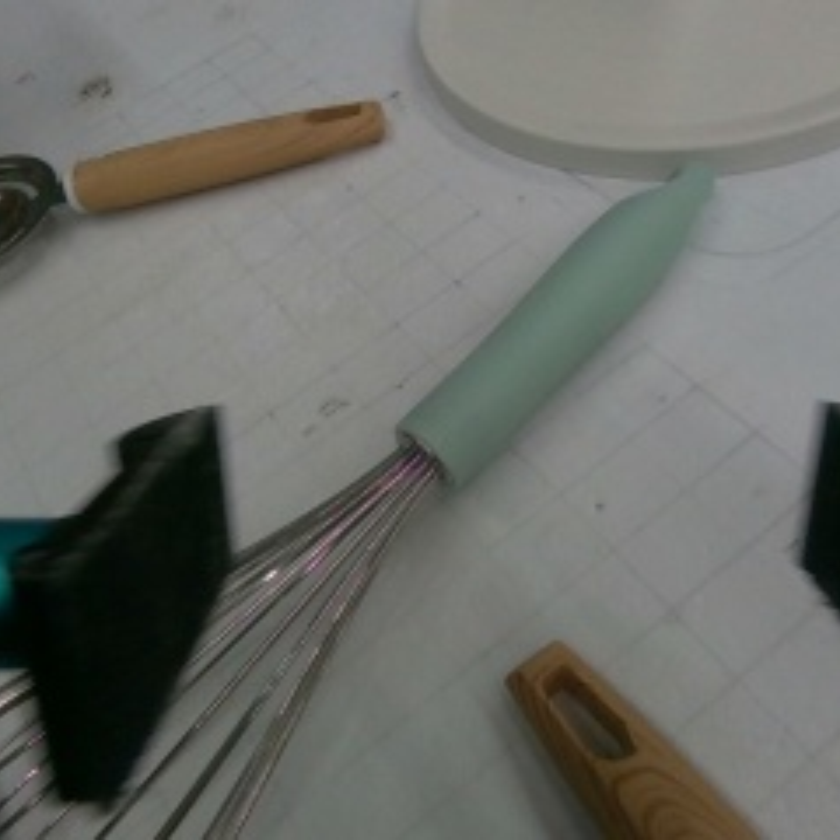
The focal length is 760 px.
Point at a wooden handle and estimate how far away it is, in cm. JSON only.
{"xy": [197, 162], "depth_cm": 27.9}
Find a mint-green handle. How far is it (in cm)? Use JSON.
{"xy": [600, 281], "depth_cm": 20.3}
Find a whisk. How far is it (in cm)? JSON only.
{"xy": [299, 579], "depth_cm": 19.1}
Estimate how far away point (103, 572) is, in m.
0.068
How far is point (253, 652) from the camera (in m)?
0.190
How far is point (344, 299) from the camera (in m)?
0.247
